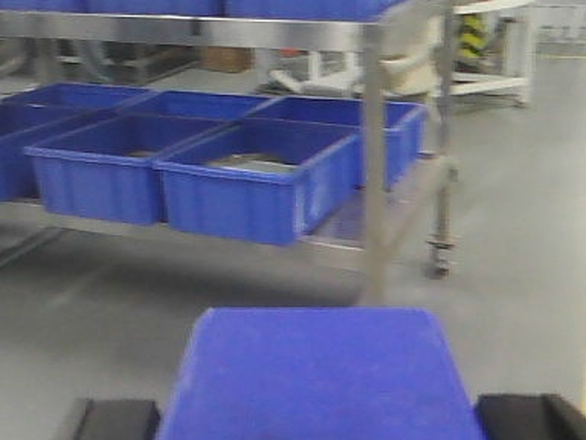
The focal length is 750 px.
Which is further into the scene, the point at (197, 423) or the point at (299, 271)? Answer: The point at (299, 271) is further away.
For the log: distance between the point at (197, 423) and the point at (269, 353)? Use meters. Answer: It's about 0.02 meters.
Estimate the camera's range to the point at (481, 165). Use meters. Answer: I'd estimate 3.08 meters.
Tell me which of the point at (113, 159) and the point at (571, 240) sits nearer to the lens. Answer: The point at (113, 159) is closer.
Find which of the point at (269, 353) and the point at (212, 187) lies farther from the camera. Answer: Farther: the point at (212, 187)
